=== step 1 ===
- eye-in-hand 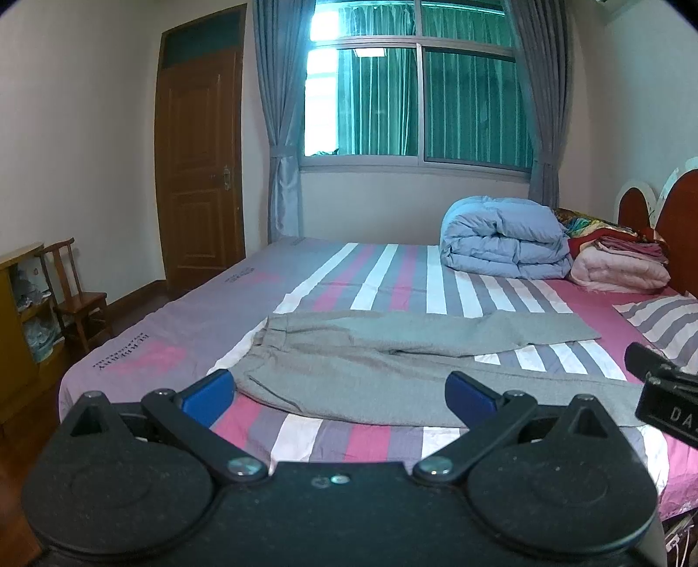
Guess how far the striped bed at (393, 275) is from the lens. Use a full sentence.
From the lens, the striped bed at (393, 275) is about 114 cm away.

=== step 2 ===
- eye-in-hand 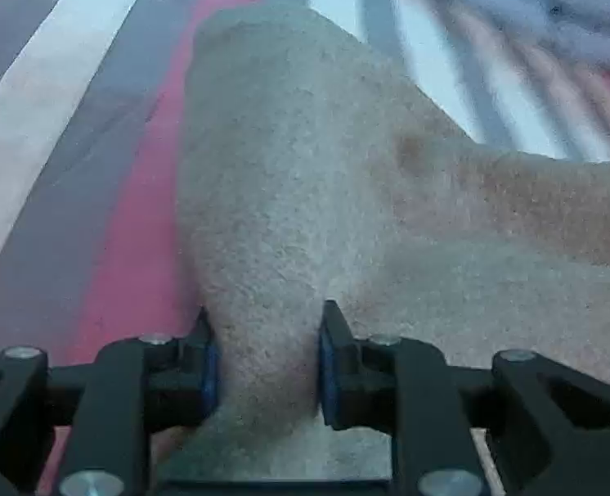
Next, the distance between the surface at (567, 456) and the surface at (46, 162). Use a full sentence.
The surface at (567, 456) and the surface at (46, 162) sit about 29 cm from each other.

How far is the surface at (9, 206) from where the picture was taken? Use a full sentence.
The estimated depth of the surface at (9, 206) from the camera is 27 cm.

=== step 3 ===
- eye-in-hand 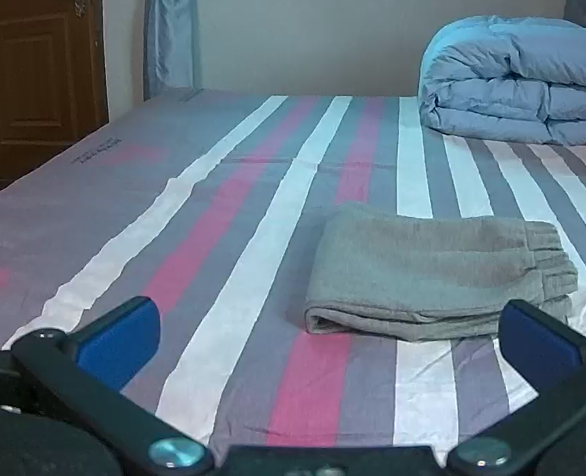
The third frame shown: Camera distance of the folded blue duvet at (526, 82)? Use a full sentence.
The distance between the camera and the folded blue duvet at (526, 82) comes out to 112 cm.

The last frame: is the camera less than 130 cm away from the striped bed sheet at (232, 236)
yes

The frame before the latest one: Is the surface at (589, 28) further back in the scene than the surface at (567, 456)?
yes

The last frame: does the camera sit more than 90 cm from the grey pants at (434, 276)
no

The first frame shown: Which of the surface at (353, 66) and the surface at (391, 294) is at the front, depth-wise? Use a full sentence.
Of the surface at (353, 66) and the surface at (391, 294), the one in front from the camera's view is the surface at (391, 294).

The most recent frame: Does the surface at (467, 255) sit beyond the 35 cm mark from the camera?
yes

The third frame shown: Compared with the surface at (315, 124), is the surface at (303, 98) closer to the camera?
no

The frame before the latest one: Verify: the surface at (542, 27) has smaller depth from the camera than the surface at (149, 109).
no

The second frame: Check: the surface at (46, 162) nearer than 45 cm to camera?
yes

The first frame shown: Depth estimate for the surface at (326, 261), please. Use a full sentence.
The distance between the camera and the surface at (326, 261) comes out to 132 cm.

